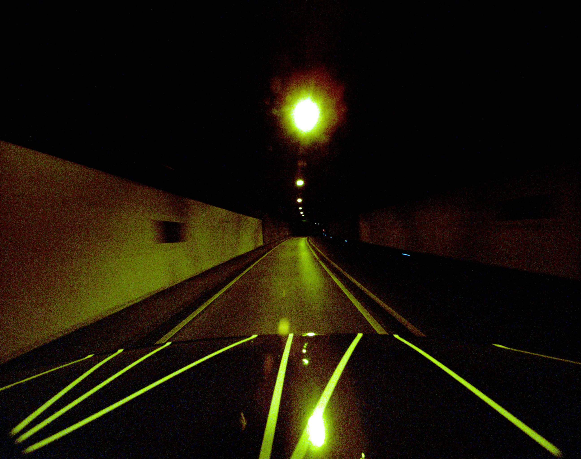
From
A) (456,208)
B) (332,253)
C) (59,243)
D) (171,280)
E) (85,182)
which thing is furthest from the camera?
(332,253)

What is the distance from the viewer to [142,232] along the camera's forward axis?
463cm

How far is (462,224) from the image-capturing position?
24.3ft

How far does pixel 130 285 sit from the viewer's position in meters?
4.19

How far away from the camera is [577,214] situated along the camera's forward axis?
4404mm

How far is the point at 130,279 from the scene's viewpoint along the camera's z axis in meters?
4.19

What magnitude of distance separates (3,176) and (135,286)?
2613 millimetres

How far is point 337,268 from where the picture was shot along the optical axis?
8.70 m

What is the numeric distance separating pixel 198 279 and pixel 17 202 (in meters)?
4.76

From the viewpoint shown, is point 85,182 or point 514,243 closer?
point 85,182

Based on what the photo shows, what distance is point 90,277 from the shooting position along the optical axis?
340cm

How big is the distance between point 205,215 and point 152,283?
143 inches

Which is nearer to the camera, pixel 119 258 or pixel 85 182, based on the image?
pixel 85 182

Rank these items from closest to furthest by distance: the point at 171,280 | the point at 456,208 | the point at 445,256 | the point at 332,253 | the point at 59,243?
the point at 59,243
the point at 171,280
the point at 456,208
the point at 445,256
the point at 332,253

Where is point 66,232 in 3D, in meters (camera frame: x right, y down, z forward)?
(-3.42, 0.00, 3.10)

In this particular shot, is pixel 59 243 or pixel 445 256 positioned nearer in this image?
pixel 59 243

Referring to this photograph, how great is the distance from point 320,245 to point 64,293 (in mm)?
18535

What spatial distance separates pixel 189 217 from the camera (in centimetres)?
677

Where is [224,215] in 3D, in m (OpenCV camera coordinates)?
(-3.33, -0.83, 10.18)

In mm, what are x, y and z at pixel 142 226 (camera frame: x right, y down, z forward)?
(-3403, -118, 4653)

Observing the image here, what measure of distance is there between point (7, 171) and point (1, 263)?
3.61ft

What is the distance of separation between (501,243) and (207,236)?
9.78 metres

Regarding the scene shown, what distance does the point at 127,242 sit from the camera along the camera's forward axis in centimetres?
419
